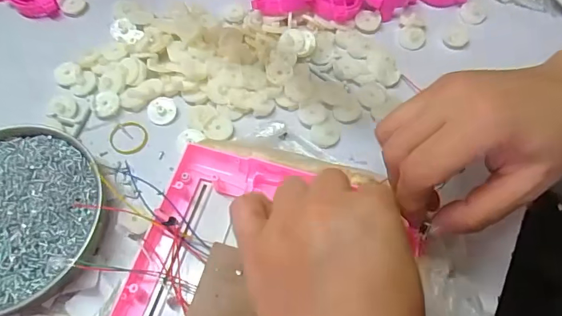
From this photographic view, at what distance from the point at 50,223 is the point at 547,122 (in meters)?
0.314

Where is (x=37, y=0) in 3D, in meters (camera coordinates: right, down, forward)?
(-0.224, -0.146, 0.402)

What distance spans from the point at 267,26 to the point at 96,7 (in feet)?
0.547

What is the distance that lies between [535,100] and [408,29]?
0.191 meters

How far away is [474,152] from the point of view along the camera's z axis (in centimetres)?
21.1

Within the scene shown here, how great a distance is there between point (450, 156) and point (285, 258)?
9.5 centimetres

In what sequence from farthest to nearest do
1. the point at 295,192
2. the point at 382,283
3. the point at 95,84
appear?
1. the point at 95,84
2. the point at 295,192
3. the point at 382,283

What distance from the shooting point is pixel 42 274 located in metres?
0.292

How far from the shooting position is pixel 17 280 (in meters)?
0.289

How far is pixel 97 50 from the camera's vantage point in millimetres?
381

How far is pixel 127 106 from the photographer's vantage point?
1.177 ft

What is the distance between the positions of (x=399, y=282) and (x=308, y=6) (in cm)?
27.9

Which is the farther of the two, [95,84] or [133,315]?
[95,84]

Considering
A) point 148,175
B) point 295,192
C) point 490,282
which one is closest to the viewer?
point 295,192

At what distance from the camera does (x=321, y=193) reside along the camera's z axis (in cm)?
21.6

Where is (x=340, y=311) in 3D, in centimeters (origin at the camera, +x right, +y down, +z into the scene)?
(2.4, 6.3, 17.8)

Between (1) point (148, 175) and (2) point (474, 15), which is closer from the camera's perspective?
(1) point (148, 175)

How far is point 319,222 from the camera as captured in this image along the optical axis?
7.70 inches

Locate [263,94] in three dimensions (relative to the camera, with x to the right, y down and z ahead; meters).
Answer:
(-0.014, -0.052, 0.360)

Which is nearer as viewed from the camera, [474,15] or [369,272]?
[369,272]

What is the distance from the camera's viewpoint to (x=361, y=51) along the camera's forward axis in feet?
1.269

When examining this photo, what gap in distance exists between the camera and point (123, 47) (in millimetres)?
383

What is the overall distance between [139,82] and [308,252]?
24.3cm
